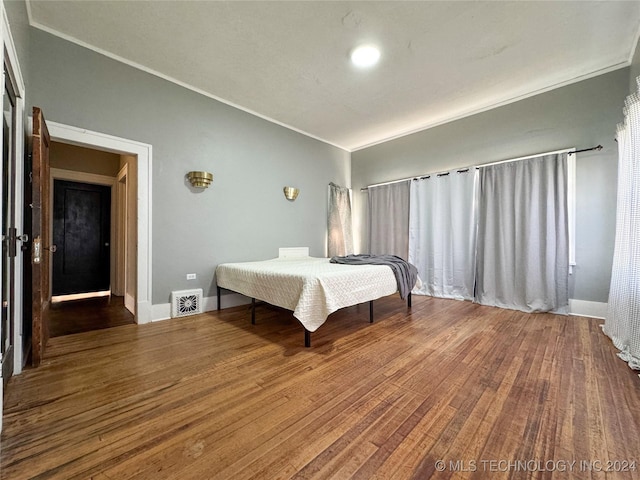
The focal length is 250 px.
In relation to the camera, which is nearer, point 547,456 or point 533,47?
point 547,456

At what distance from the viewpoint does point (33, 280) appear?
1.76 m

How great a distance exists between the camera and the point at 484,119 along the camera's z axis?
11.9 feet

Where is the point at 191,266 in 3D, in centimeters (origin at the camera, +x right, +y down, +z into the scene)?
(-159, 33, 311)

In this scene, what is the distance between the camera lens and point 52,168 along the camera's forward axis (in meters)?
3.71

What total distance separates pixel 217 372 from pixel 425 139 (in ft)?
14.4

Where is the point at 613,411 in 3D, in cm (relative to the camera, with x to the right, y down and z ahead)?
(153, 89, 131)

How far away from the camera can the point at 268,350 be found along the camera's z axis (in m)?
2.08

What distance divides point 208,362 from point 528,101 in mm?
4679

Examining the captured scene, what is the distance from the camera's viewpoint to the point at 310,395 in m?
1.47

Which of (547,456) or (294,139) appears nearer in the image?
(547,456)

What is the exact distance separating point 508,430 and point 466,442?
25 centimetres

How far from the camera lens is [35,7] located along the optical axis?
6.72ft

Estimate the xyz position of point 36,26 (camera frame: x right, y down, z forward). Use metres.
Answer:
(-2.50, -1.89, 2.22)

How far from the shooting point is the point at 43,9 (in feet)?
6.80

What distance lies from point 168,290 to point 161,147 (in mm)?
1654

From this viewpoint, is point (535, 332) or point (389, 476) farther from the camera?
point (535, 332)

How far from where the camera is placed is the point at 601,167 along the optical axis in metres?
2.80

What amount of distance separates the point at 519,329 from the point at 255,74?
3926 millimetres

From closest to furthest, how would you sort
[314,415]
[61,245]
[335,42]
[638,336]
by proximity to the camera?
1. [314,415]
2. [638,336]
3. [335,42]
4. [61,245]

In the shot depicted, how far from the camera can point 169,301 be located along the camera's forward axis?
2932 millimetres

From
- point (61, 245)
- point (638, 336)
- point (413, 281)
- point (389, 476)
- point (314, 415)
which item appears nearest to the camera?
point (389, 476)

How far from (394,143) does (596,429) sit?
438 cm
